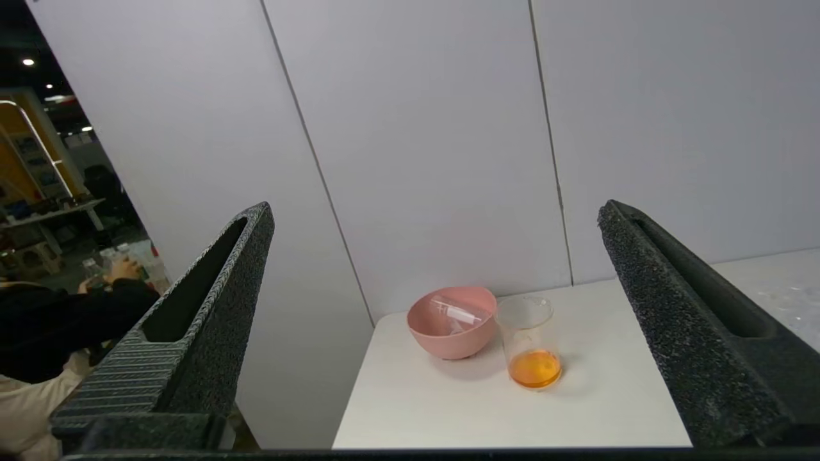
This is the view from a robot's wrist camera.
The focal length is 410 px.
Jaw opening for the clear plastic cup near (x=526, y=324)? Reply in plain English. The clear plastic cup near (x=526, y=324) has a width of 8 centimeters.
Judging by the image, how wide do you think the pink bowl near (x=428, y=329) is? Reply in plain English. The pink bowl near (x=428, y=329) is roughly 14 centimeters across.
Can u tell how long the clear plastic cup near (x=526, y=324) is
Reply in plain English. A ruler laid along the clear plastic cup near (x=526, y=324) would read about 13 centimeters.
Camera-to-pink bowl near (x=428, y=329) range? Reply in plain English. The estimated depth of the pink bowl near (x=428, y=329) from the camera is 70 centimeters.
